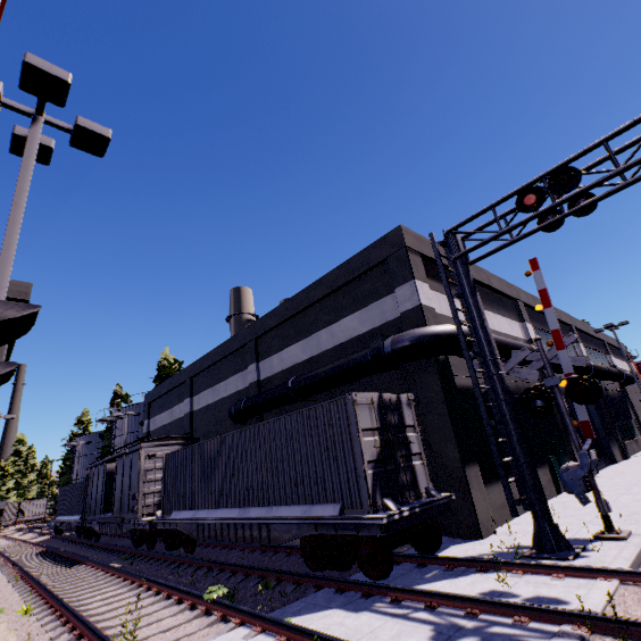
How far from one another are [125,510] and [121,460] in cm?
288

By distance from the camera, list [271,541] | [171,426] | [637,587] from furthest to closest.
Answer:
[171,426] → [271,541] → [637,587]

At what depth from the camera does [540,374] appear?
19.7m

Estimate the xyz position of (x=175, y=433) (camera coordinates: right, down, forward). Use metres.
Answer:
(-11.11, 8.68, 28.36)

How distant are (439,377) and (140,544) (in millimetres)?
15740

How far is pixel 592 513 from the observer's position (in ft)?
37.8

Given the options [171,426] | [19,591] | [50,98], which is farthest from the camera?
[171,426]

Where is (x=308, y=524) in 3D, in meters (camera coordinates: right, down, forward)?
(-0.29, 5.13, 9.26)

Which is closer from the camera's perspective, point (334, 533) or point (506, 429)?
point (334, 533)

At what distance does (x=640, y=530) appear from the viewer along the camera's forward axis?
8.96 meters

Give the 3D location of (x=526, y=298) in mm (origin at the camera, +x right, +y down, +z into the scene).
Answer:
(12932, -1393, 22492)

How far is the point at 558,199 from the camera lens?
380 inches

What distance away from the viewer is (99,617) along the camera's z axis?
351 inches

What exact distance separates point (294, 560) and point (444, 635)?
7.18 metres

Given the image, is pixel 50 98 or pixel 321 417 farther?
pixel 321 417

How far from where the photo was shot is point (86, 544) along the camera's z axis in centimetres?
2404

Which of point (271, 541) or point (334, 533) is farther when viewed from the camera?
point (271, 541)

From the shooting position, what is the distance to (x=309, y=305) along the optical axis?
1803 cm

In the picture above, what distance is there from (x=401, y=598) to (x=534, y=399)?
5.80m

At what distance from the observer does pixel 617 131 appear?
8.16 m

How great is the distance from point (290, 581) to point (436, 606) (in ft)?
14.4

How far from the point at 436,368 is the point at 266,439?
19.9 ft

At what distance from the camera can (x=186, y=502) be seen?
14.7m
